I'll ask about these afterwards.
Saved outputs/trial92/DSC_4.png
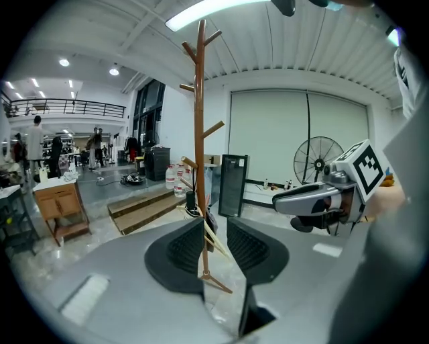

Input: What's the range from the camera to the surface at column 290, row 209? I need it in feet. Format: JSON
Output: {"answer_ft": 0.4}
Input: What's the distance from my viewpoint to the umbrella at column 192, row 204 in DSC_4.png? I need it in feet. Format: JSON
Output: {"answer_ft": 1.2}
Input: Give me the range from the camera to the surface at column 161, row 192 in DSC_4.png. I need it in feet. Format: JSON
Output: {"answer_ft": 6.2}
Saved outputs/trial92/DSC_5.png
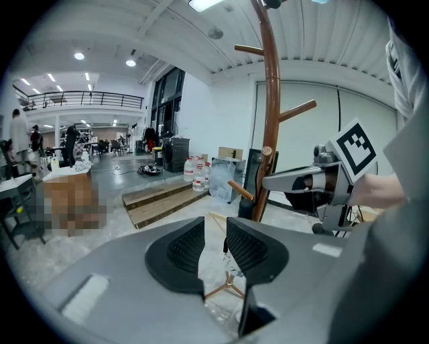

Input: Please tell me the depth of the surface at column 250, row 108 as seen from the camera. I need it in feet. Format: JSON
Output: {"answer_ft": 5.7}
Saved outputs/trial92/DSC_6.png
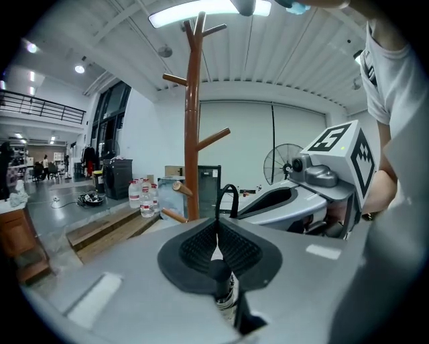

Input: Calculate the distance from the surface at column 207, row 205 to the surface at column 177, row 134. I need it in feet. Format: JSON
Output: {"answer_ft": 5.2}
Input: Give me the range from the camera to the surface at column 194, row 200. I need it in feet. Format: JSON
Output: {"answer_ft": 0.8}
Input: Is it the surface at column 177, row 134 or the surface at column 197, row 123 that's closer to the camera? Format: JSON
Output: {"answer": "surface at column 197, row 123"}
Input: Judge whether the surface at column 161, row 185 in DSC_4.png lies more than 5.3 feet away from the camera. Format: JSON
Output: {"answer": true}
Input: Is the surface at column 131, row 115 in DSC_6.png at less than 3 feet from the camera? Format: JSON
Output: {"answer": false}
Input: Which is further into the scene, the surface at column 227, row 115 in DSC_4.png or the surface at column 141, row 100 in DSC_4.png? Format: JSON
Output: {"answer": "surface at column 141, row 100 in DSC_4.png"}
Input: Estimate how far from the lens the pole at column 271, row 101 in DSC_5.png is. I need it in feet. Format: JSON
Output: {"answer_ft": 0.6}
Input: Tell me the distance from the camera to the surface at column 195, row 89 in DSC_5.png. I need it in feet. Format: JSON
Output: {"answer_ft": 7.9}
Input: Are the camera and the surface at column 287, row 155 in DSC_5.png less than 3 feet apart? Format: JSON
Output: {"answer": false}
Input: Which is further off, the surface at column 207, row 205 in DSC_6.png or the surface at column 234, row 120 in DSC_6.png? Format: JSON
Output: {"answer": "surface at column 234, row 120 in DSC_6.png"}
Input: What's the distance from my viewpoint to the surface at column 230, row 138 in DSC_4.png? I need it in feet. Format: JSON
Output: {"answer_ft": 7.3}
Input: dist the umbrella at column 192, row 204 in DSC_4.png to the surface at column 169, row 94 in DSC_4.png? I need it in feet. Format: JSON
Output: {"answer_ft": 12.1}
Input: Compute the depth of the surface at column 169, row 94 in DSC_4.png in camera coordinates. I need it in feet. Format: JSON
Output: {"answer_ft": 8.6}
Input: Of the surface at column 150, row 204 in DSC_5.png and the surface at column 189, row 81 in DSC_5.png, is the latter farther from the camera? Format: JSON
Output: {"answer": true}
